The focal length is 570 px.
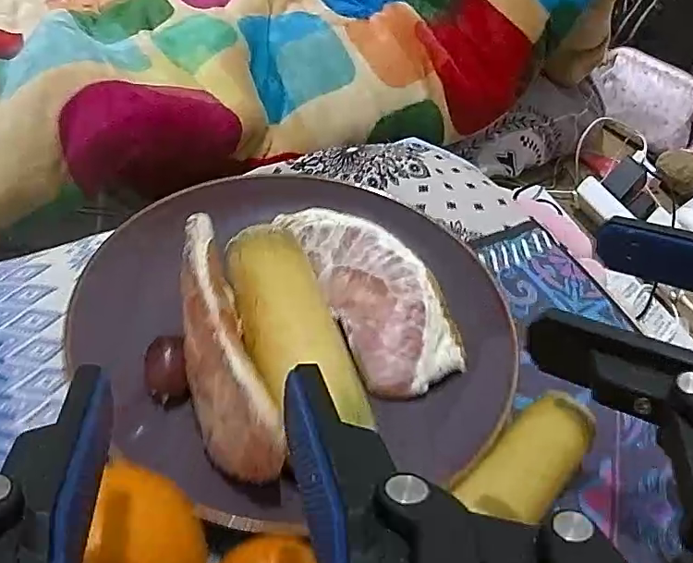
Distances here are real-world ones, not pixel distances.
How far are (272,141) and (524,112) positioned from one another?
1.166 feet

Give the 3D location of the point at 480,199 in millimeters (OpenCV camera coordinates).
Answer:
(84, -49, 344)

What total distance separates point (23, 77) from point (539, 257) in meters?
0.40

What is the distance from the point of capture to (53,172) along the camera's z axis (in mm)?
380

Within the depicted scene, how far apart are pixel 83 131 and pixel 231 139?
0.413 feet

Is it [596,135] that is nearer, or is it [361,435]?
[361,435]

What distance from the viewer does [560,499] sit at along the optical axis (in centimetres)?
22.0

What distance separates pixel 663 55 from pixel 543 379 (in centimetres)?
91.6

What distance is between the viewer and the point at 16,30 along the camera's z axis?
506 mm

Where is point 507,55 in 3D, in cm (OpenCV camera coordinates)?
(19.4, -24.6, 59.1)

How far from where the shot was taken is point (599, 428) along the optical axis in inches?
9.75

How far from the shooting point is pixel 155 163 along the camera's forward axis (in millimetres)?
418

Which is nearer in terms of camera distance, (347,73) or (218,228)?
(218,228)

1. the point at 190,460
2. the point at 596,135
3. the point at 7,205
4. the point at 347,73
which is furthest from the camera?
the point at 596,135

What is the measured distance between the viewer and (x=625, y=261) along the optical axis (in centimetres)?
17.2

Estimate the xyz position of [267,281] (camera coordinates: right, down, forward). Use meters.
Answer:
(-0.031, 0.000, 0.226)

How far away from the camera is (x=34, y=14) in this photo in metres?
0.55

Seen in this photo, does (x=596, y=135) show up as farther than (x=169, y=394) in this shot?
Yes

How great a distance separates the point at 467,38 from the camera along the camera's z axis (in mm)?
612

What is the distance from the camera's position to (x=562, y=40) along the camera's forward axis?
61.1 centimetres

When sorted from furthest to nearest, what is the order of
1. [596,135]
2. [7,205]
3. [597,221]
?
[596,135] → [597,221] → [7,205]

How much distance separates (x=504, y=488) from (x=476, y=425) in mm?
35

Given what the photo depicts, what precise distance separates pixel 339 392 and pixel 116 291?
11.4cm
